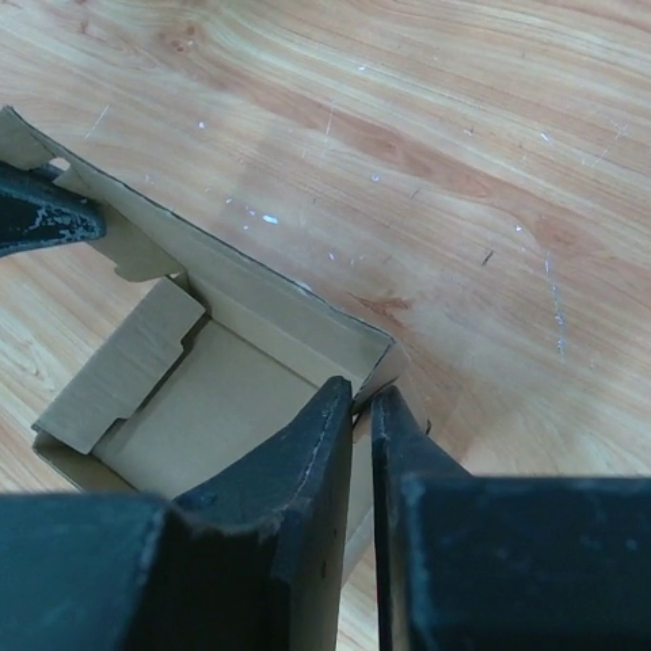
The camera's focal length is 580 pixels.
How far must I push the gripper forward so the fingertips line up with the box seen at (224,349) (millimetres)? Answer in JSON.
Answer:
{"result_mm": 74}
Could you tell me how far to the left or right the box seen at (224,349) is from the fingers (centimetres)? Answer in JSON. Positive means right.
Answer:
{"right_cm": -6.6}
